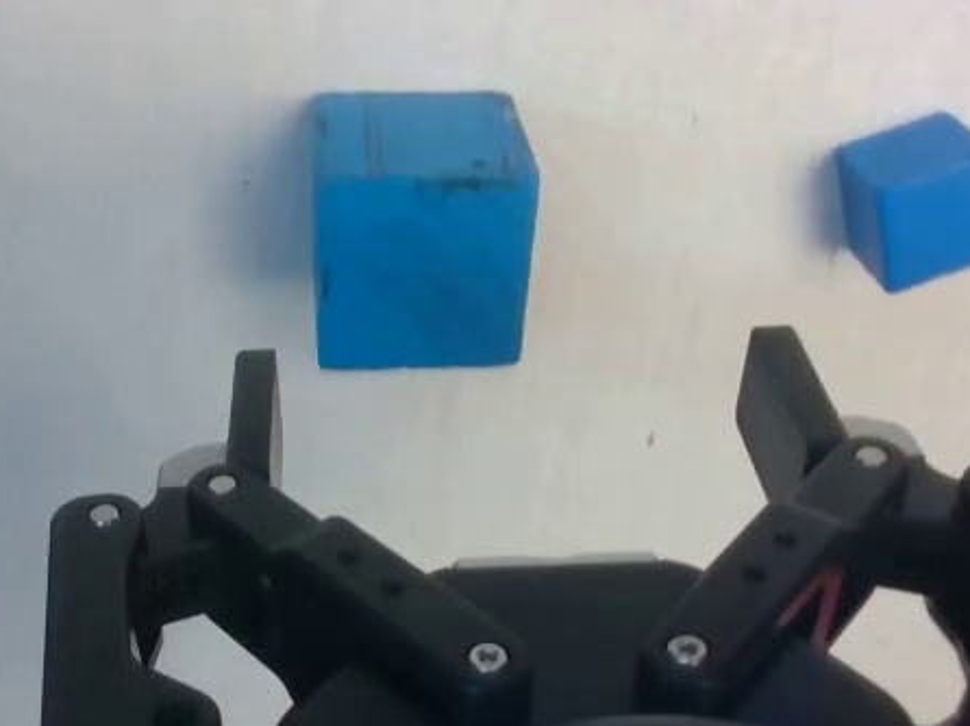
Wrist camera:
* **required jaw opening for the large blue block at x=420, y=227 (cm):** 5
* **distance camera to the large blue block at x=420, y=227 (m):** 0.30
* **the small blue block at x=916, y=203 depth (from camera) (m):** 0.33
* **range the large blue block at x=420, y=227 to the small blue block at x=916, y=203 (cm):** 13
